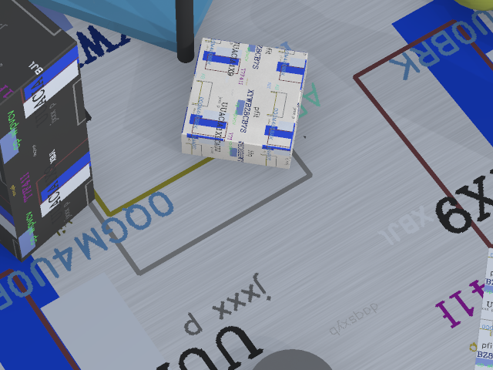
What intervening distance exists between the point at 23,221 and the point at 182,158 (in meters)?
0.140

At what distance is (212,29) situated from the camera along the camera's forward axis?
1.469 meters

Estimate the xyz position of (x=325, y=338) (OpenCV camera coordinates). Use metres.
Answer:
(0.053, 0.104, 1.350)

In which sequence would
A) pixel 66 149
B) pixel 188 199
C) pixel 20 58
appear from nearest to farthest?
pixel 20 58 < pixel 66 149 < pixel 188 199

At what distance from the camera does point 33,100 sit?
1229mm

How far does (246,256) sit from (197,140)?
0.089 metres

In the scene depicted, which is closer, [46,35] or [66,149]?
[46,35]

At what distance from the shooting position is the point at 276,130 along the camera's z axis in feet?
4.578

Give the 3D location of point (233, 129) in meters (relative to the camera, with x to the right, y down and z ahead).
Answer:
(-0.009, -0.039, 1.396)

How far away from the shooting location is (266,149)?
4.569ft

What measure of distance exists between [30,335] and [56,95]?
0.189m

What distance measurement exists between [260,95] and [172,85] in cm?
7.4

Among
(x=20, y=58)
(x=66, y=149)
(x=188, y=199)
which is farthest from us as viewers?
(x=188, y=199)

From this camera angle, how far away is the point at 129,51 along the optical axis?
1.459m

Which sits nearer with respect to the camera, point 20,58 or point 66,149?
point 20,58

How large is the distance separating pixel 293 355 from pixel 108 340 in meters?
0.126

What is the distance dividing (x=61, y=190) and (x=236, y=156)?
0.445 feet

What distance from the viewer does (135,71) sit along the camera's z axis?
4.761ft

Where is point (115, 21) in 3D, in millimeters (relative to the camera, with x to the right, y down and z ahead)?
(-96, -119, 1457)

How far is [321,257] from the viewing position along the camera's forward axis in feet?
4.526

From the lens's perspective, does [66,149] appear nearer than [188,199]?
Yes

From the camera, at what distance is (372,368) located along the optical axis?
1340 mm

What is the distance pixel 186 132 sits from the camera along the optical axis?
4.573 ft
